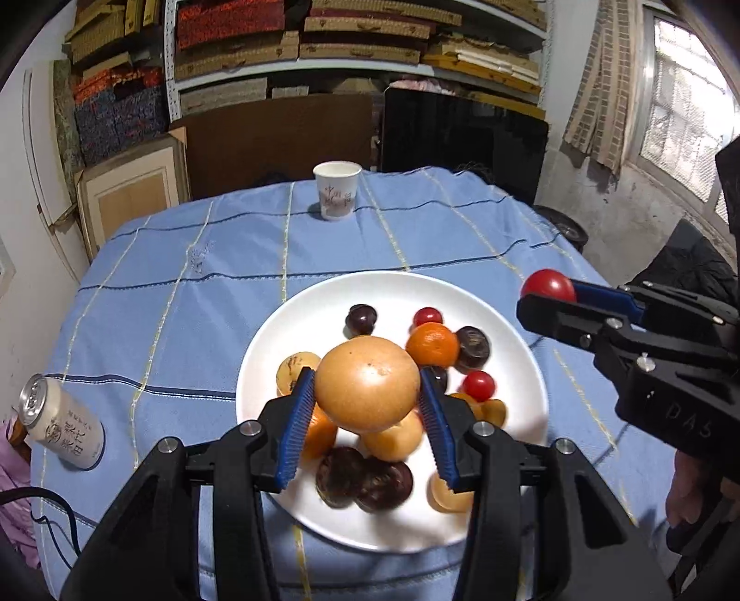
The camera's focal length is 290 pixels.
To touch the large round tan-orange fruit near (366, 384), would the camera have to travel farther than the paper cup is from it? -> no
Cutting a taut straight cable from the camera to each object, which object, the paper cup or the large round tan-orange fruit near (366, 384), gets the shorter cable? -> the large round tan-orange fruit
